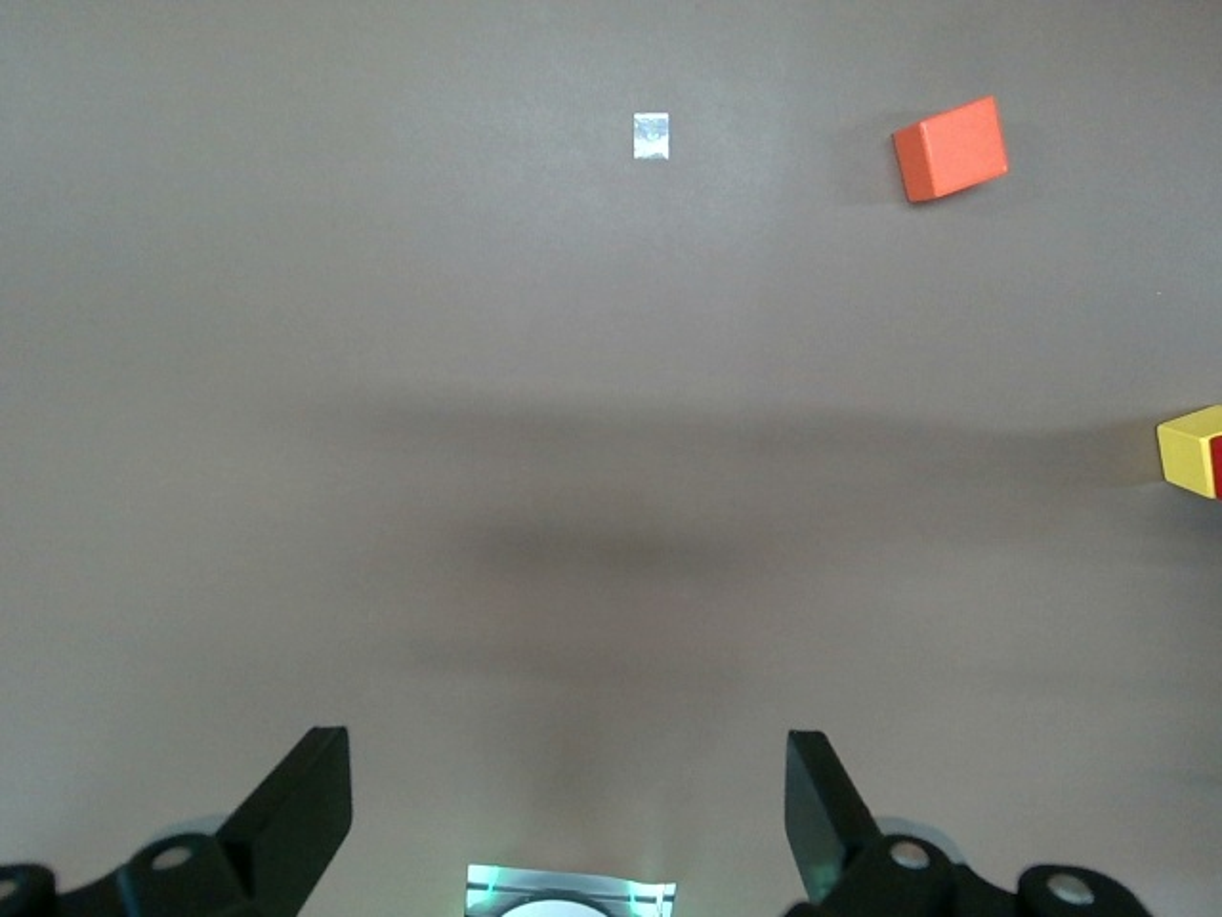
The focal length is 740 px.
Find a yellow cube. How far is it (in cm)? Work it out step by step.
Pixel: (1188, 449)
Edge pixels: (1188, 413), (1188, 490)
Size in pixels = 490 − 413 = 77 px
Physical size ≈ 5.8 cm
Distance from the camera = focal length × physical size / size in pixels = 740 × 5.8 / 77 = 55.7 cm
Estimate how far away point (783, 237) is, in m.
0.536
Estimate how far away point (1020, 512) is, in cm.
59.1
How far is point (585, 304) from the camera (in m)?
0.548
